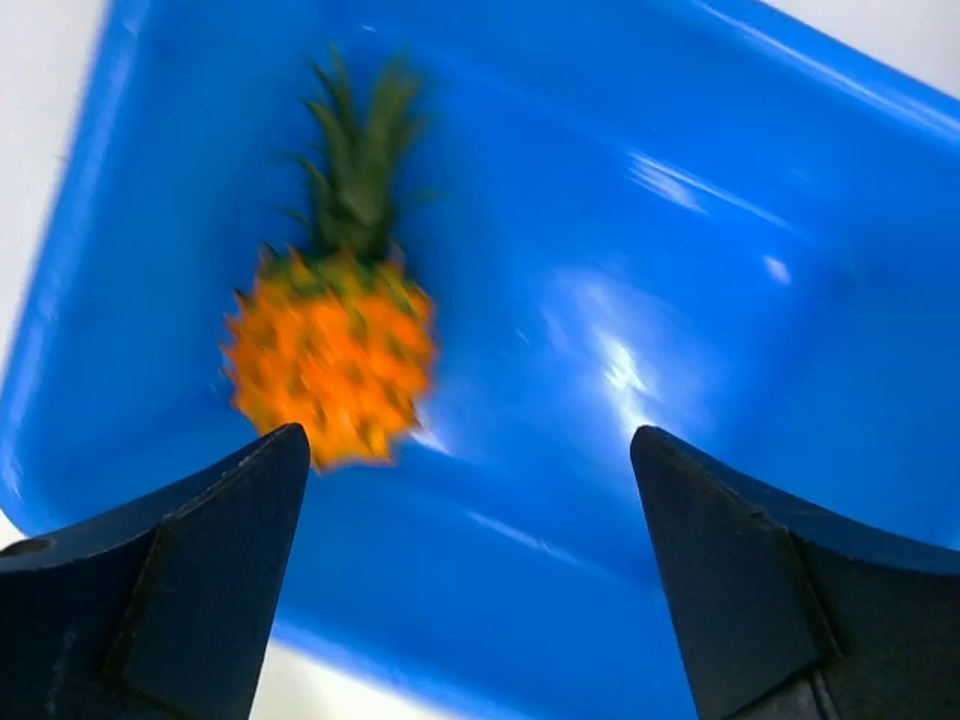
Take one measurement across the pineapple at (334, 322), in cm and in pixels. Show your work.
Actual size ≈ 17.6 cm
Edges: (312, 457), (373, 88)
Apparent size = √((373 - 312)² + (457 - 88)²) = 374 px
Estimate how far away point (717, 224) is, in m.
0.33
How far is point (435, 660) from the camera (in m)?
0.26
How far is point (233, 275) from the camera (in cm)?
33.1
